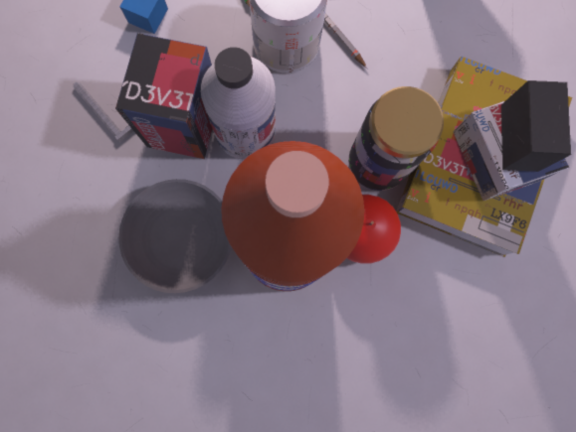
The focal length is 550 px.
front-most of the bowl at (174, 236), the box at (535, 126) = box
larger camera distance pixel (540, 123) or the block at (144, 7) = block at (144, 7)
d(the bowl at (174, 236), pixel (478, 134)) (m) = 0.311
pixel (565, 40) compared to pixel (478, 134), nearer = pixel (478, 134)
pixel (416, 402) distance from viewpoint (m) = 0.545
pixel (499, 390) distance to camera (m) = 0.549
